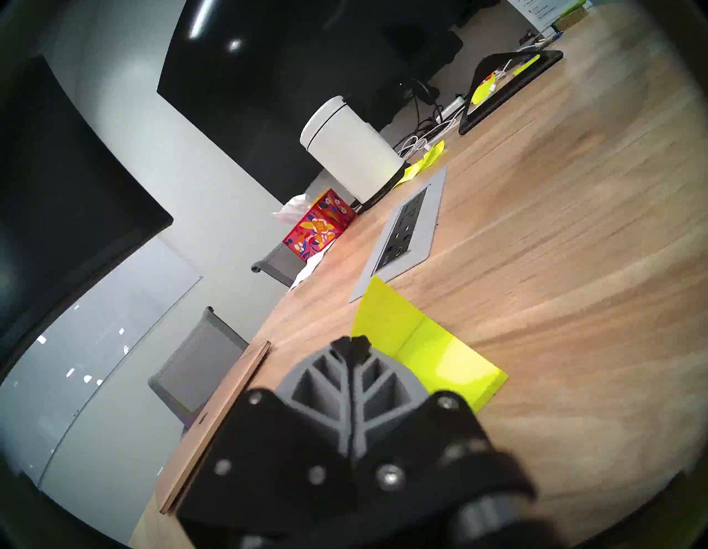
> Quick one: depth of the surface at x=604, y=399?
roughly 6.8 cm
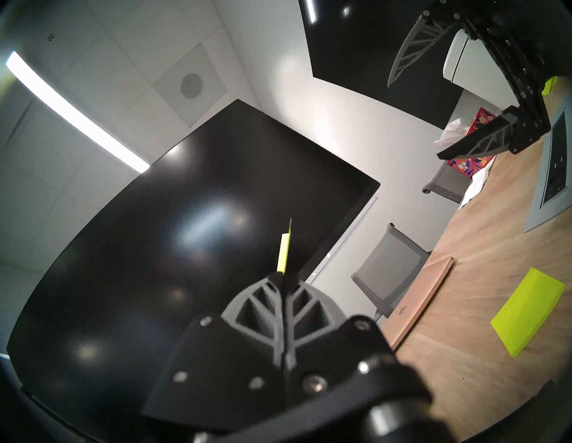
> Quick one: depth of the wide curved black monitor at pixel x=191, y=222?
roughly 34.3 cm
